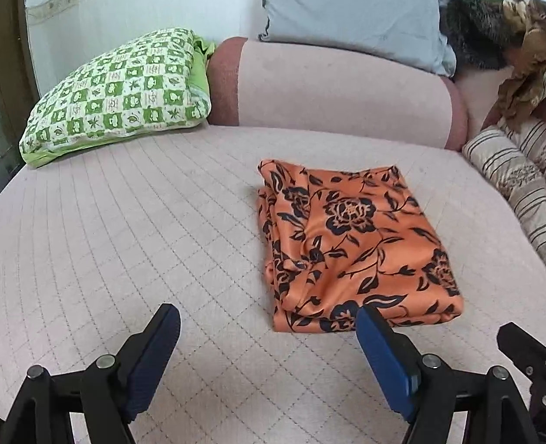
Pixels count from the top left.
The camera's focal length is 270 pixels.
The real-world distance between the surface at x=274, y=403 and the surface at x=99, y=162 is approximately 22.3 inches.
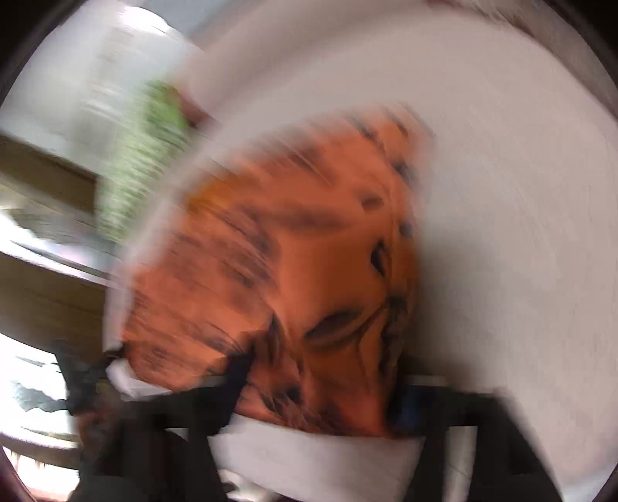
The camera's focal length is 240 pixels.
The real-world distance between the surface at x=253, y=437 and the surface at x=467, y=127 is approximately 10.7 inches.
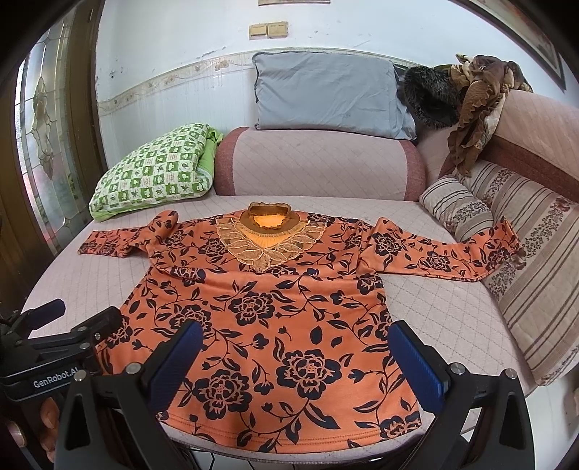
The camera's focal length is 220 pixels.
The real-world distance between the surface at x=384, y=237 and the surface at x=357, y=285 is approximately 7.0 inches.
